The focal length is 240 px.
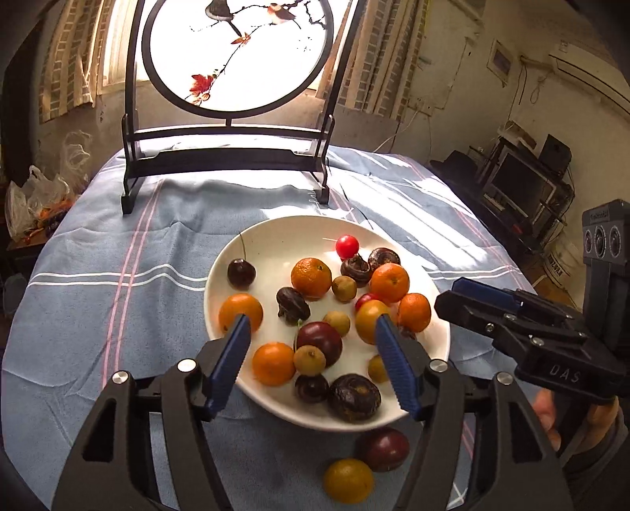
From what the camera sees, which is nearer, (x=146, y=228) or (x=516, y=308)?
(x=516, y=308)

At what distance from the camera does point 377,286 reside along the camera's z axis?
257mm

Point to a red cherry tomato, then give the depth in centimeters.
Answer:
(347, 245), 29.6 centimeters

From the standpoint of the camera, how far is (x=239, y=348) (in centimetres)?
9.7

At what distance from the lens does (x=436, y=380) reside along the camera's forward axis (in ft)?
0.218

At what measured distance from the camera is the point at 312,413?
0.157m

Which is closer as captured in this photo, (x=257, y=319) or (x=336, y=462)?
(x=336, y=462)

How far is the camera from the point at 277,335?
217 mm

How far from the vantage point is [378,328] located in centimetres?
11.3

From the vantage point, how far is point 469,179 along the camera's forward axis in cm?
107.0

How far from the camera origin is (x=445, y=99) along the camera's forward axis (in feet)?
3.344

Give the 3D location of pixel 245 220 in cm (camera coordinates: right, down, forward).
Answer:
(-9.7, -5.5, 34.1)

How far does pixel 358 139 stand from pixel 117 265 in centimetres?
115.9

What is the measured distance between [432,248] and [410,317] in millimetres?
222

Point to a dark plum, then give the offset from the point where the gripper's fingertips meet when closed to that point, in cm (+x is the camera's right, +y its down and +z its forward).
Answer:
[383,449], offset (5.3, 10.7, 0.1)

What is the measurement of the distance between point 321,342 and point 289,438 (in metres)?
0.086

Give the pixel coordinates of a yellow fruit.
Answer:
[347, 480]

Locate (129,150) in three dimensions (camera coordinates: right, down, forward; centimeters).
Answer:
(-29.6, -17.4, 28.0)

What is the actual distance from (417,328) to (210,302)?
7.98 inches

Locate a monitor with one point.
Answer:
(516, 181)

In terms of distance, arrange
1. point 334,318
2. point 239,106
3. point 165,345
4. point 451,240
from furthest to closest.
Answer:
point 451,240 > point 239,106 > point 334,318 > point 165,345

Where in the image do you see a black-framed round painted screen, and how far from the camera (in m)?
[232,59], 0.258 m

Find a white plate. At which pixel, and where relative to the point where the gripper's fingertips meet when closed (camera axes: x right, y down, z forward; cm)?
(276, 244), offset (-4.3, -5.1, 15.7)
